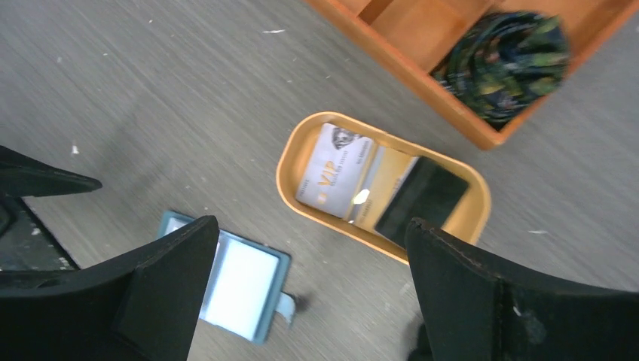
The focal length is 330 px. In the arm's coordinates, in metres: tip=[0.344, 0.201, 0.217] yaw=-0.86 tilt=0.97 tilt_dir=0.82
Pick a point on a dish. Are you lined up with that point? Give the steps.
Dish: at (288, 162)
Going straight down, the gripper lands at: (340, 218)
Gap right in the picture ≈ -0.051 m
Gap up in the picture ≈ 0.056 m
Picture right, in the arm's axes = (cos(yaw), sin(yaw)) = (cos(-0.86), sin(-0.86)) = (0.652, -0.758)
Picture up, in the arm's axes = (-sin(yaw), cos(yaw)) = (0.758, 0.652)
Move = gap right × picture right + gap up × picture up = -0.051 × (0.652, -0.758) + 0.056 × (0.758, 0.652) = (0.009, 0.075) m
Goal = tip + move = (0.344, 0.201) + (0.009, 0.075) = (0.353, 0.276) m
Length of the move = √(0.009² + 0.075²) = 0.076 m
Lined up (within 0.02 m)? 0.076 ≥ 0.02, so no
